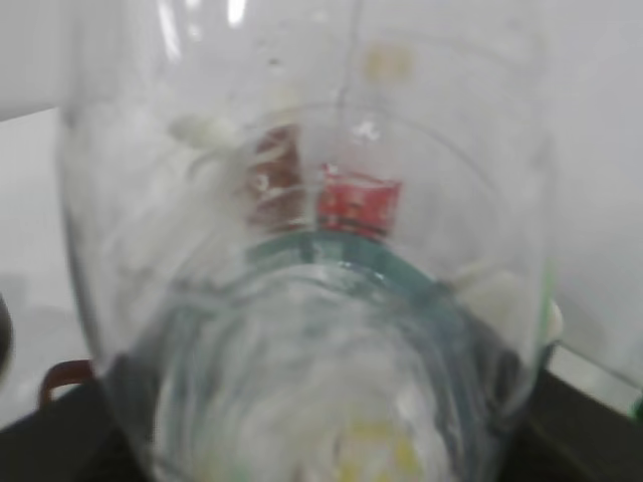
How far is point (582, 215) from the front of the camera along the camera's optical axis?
380mm

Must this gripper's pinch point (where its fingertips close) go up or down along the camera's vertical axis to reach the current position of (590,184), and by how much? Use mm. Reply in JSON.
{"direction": "up", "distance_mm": 54}

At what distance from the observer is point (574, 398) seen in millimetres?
74

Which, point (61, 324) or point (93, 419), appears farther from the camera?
point (61, 324)

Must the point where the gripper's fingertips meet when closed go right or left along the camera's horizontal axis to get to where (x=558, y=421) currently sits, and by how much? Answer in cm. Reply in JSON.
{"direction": "right", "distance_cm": 3.3}

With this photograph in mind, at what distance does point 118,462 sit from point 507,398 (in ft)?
0.180

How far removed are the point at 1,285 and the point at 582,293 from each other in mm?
465

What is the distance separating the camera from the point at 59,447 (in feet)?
0.204

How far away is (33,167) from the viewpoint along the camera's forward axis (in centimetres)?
50.7

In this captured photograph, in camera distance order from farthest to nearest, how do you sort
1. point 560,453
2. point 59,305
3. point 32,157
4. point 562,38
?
point 32,157 → point 59,305 → point 562,38 → point 560,453

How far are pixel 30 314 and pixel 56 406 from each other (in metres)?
0.355

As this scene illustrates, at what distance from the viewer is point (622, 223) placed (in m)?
0.367

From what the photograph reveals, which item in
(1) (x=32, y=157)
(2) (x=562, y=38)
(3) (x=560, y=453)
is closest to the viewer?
(3) (x=560, y=453)

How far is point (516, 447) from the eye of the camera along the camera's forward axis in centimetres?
6.2

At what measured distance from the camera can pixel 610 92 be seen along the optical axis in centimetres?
32.4

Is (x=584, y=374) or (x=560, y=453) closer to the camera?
(x=560, y=453)

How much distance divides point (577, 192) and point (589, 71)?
0.091 m

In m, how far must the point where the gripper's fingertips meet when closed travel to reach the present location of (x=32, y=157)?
0.508

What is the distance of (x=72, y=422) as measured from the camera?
6.9cm

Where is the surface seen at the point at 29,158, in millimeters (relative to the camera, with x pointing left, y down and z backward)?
(306, -67, -518)

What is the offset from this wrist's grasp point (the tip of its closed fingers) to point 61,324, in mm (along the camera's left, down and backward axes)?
(194, 51, -249)

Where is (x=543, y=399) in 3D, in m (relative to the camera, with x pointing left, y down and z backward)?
(-0.032, 0.026, -0.073)

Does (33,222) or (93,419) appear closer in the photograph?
(93,419)

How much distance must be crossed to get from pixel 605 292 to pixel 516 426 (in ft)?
1.267

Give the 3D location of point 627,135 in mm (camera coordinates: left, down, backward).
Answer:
(-203, -59, -332)

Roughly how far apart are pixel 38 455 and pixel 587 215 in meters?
0.396

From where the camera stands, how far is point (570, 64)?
330 millimetres
